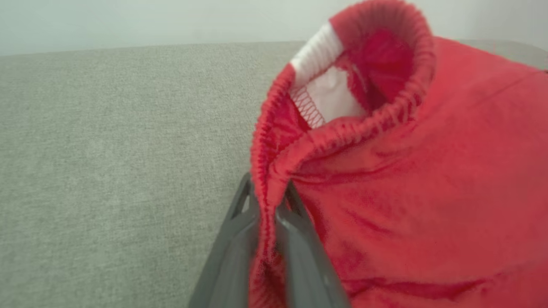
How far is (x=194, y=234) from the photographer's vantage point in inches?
5.00

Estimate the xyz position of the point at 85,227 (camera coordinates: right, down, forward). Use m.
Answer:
(-0.095, 0.037, 0.120)

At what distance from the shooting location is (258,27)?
0.462 metres

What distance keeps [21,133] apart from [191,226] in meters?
0.136

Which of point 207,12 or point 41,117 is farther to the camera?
point 207,12

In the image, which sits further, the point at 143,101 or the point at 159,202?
the point at 143,101

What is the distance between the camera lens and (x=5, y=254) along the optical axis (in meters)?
0.106

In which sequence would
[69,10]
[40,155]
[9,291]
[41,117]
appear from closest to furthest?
[9,291] → [40,155] → [41,117] → [69,10]

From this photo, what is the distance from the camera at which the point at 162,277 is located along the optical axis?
0.366 ft

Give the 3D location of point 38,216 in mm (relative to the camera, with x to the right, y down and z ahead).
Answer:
(-122, 32, 120)

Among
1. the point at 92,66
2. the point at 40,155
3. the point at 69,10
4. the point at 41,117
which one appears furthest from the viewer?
the point at 69,10

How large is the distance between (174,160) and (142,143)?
2.6 centimetres

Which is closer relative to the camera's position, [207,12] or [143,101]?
[143,101]

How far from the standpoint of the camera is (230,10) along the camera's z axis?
42.8 centimetres

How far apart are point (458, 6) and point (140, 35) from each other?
63.3cm

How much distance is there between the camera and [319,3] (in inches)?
18.48

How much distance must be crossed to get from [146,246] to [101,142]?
0.081 meters

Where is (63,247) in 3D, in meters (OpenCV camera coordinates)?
(-0.102, 0.045, 0.112)

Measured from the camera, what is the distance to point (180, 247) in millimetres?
121

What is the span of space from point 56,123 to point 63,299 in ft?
0.396

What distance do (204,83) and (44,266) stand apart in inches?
6.45

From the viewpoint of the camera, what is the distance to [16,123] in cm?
15.9

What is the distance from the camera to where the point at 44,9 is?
0.340 m
